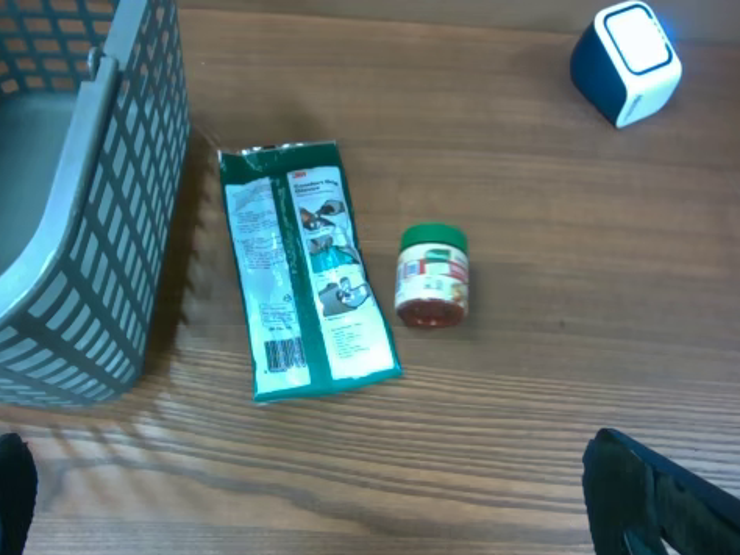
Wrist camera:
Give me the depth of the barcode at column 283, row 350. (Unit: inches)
18.6 inches.

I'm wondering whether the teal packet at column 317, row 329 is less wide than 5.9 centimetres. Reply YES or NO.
NO.

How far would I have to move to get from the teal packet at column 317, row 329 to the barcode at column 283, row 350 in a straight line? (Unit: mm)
39 millimetres.

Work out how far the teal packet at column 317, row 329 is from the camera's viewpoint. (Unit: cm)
48.4 centimetres.

